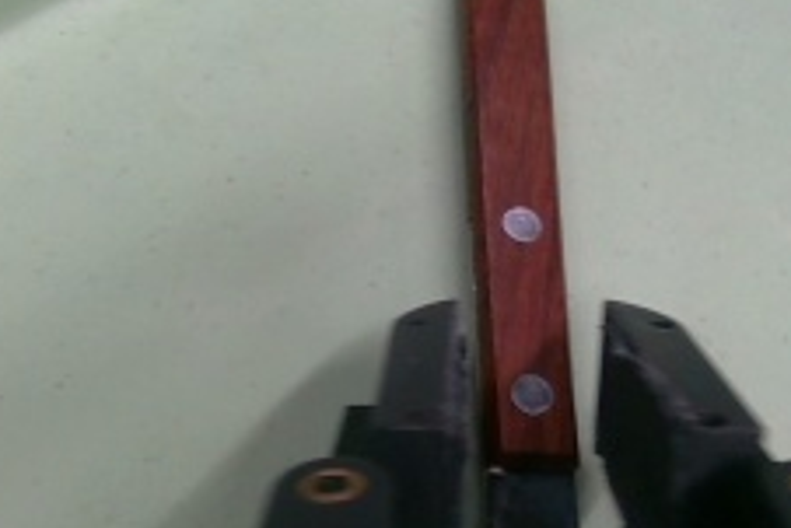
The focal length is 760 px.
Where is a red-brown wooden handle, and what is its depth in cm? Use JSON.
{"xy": [505, 15], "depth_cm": 12.7}
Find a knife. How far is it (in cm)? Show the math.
Position in the image: (530, 431)
Edge pixels: (482, 342), (565, 338)
Size in the image = √((565 - 482)² + (342 - 338)²) = 83 px
True size ≈ 1.1 cm
Distance = focal length · true size / size in the image = 760 · 1.1 / 83 = 10.1 cm
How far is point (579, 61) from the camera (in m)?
0.149
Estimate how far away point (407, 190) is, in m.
0.132
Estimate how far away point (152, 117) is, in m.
0.131
